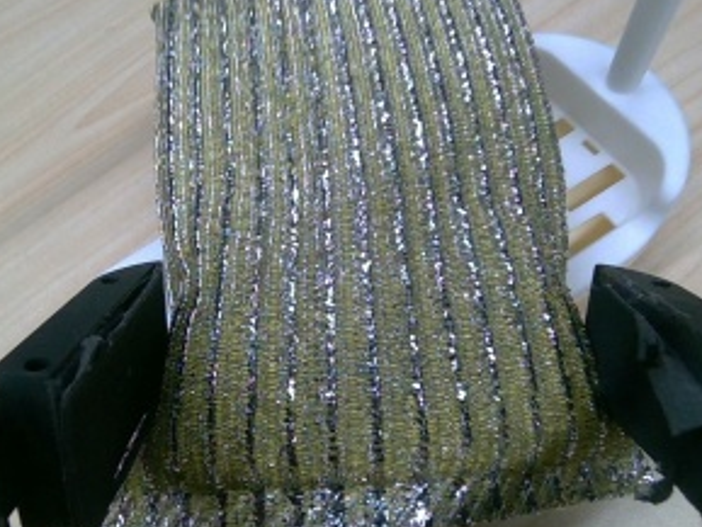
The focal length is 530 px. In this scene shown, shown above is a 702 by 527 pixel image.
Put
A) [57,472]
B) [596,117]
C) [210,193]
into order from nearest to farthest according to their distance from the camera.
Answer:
[57,472] → [210,193] → [596,117]

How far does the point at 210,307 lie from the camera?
0.092 metres

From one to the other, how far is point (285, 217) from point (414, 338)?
0.032 meters

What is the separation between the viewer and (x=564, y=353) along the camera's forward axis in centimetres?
8.8

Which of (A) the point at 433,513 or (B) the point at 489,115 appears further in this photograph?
(B) the point at 489,115

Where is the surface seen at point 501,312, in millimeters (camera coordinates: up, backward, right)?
(-8, -90, 25)

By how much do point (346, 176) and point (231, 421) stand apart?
0.048 m

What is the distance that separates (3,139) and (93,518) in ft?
0.573

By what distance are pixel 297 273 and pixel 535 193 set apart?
4.6 centimetres

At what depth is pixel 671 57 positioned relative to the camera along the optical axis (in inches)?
6.32

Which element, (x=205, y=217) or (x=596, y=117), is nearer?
(x=205, y=217)

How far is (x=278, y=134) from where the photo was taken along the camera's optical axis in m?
0.104

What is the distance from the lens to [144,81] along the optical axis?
0.189 m

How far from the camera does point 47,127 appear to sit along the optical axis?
18.7 cm

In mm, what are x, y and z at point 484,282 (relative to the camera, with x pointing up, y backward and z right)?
(-3, -92, 23)

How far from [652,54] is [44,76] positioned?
203mm

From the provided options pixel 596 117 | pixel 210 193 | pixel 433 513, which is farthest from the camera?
pixel 596 117

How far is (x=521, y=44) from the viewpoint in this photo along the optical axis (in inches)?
4.27

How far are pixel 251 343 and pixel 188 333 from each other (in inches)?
0.47

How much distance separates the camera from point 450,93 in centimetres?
10.4

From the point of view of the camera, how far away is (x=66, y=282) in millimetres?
161

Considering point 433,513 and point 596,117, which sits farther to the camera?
point 596,117

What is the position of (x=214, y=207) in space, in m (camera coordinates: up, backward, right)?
(0.011, -0.100, -0.026)
